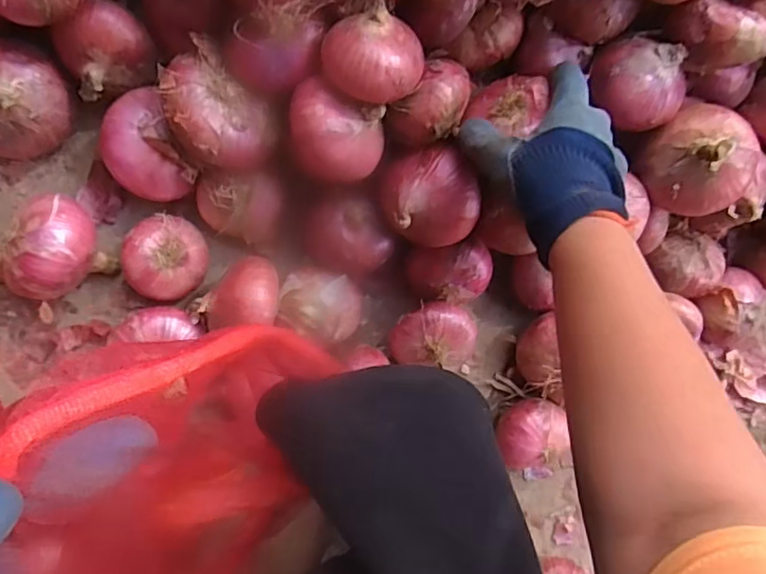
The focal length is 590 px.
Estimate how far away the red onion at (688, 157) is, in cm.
51.4
